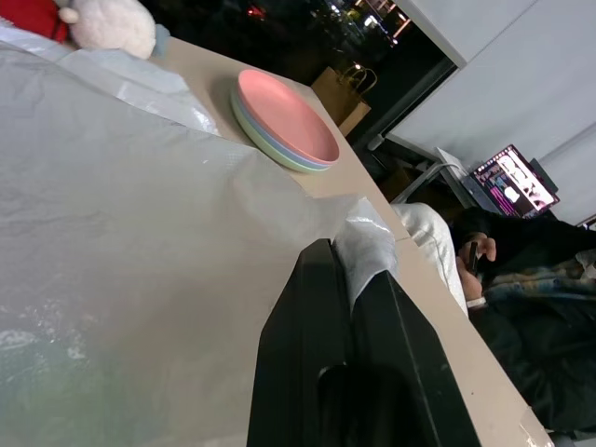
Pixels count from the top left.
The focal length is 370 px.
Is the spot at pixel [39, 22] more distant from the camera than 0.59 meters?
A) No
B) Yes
A
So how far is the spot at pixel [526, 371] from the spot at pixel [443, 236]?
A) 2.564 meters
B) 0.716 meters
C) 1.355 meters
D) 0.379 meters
D
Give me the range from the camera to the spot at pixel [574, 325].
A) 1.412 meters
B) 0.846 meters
B
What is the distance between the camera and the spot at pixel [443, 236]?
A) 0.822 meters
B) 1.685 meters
A
